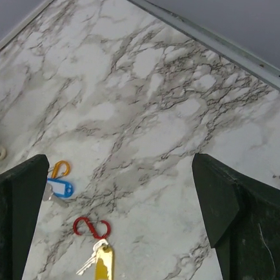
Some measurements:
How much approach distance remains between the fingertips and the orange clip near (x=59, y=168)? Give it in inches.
approximately 4.2 inches
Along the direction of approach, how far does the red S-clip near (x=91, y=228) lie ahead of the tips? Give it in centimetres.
approximately 2.3 centimetres
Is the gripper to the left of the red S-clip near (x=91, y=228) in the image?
no
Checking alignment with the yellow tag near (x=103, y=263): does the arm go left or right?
left
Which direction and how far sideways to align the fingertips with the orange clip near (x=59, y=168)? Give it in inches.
3.7 inches left
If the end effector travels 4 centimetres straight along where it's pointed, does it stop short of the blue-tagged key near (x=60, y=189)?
yes
